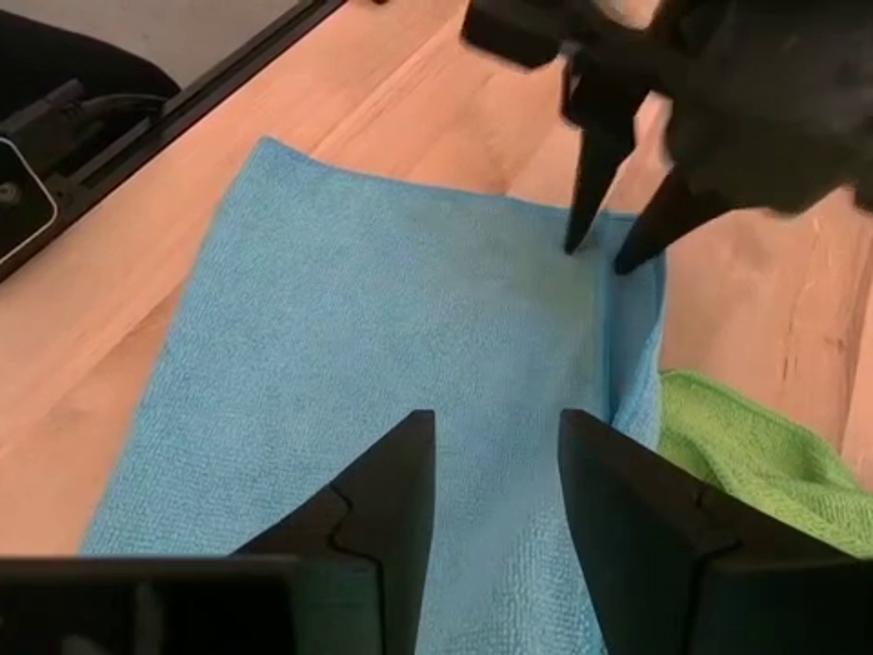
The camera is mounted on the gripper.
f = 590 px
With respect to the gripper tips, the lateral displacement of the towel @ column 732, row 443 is 4.1 in to the right.
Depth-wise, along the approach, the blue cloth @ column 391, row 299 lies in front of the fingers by 5.8 in.
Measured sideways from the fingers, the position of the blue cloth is 1.4 in to the left.
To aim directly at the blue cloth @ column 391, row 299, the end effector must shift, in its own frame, down.
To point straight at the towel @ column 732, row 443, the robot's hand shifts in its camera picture down.
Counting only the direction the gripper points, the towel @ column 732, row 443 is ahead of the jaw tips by 4.4 in.
